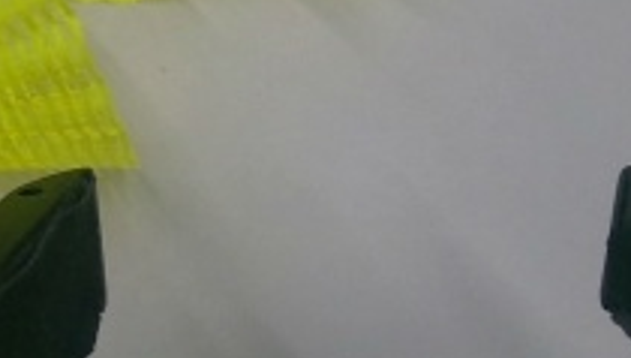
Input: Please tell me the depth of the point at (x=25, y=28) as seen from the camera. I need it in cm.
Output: 11.0
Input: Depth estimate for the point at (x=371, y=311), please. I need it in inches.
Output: 5.8
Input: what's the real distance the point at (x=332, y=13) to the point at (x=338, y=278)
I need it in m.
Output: 0.091
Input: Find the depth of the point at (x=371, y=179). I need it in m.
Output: 0.169
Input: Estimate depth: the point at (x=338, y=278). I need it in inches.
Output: 5.9
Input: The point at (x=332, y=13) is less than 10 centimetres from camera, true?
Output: no
